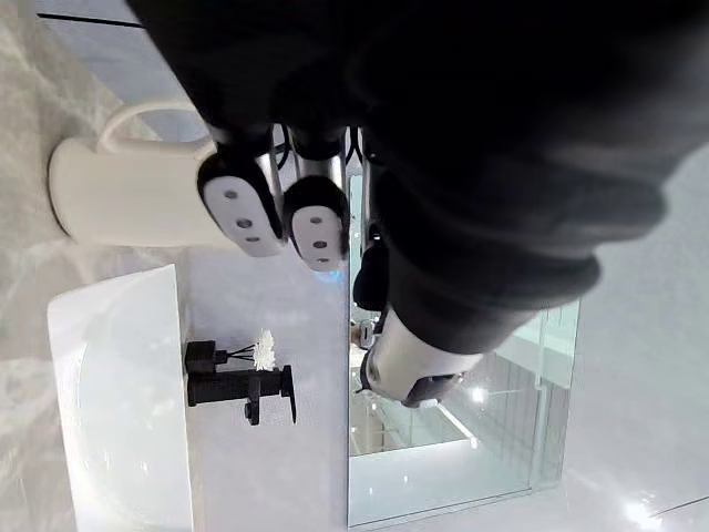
distance camera to the surface at (230,459) (mm): 636
sensor-to-surface at (235,254) distance (mm): 615
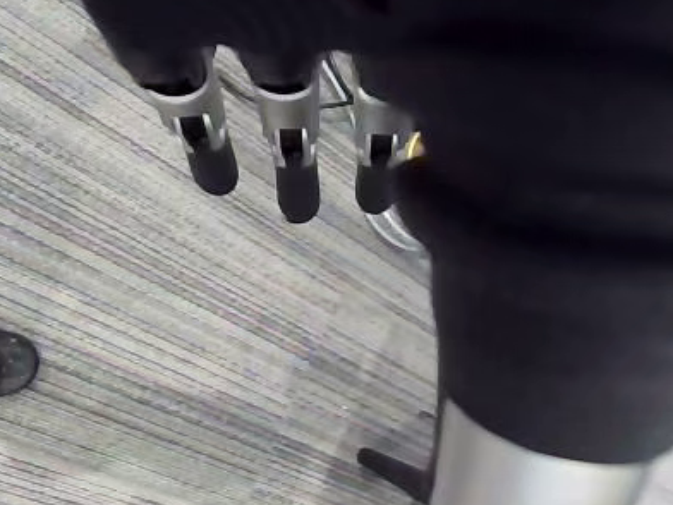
distance camera to the surface at (666,277) (mm): 54
sensor-to-surface at (642,401) distance (mm): 59
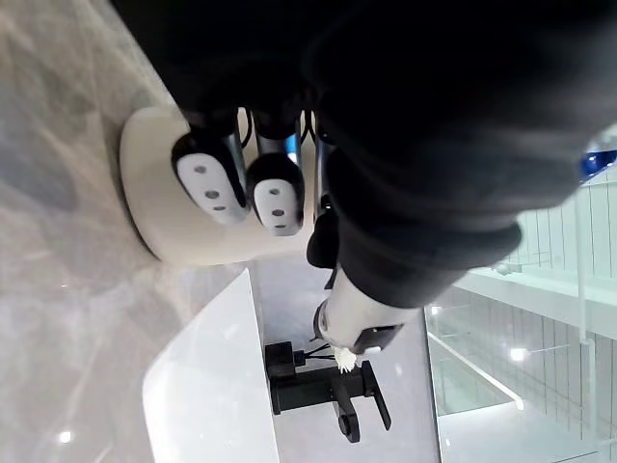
distance camera to the surface at (132,430) (mm): 114
sensor-to-surface at (75,127) distance (mm): 96
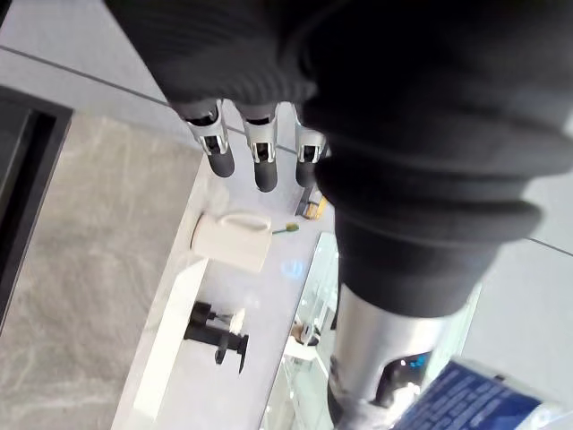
distance camera to the surface at (298,267) (mm): 791
sensor-to-surface at (413,271) distance (mm): 60
